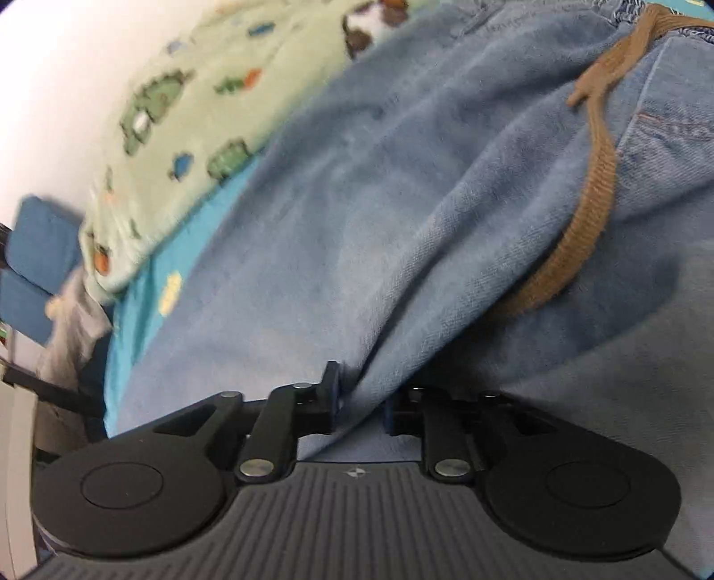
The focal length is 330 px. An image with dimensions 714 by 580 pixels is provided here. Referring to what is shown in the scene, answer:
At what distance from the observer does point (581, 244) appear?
9.1 centimetres

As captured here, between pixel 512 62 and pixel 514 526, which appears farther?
pixel 512 62

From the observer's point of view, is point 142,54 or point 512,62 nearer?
point 512,62

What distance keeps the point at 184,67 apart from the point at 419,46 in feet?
1.595

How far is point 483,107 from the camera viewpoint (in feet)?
0.443

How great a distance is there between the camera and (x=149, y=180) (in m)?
0.452

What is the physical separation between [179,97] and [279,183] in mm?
382

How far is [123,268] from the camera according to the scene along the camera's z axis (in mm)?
520

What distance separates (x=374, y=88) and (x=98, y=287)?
0.647 m

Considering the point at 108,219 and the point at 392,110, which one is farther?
the point at 108,219

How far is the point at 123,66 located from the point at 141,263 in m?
0.752

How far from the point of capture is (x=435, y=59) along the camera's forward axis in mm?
197

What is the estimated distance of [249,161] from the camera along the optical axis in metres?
0.398

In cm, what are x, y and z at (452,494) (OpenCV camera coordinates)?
(1.6, 3.5, 4.9)

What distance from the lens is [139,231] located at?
0.475 m

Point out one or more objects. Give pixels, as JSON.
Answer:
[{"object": "denim jeans", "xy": [402, 214]}]

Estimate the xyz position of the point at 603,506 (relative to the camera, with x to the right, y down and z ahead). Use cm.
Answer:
(4.2, 3.7, 3.6)

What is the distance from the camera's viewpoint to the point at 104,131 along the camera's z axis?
573mm
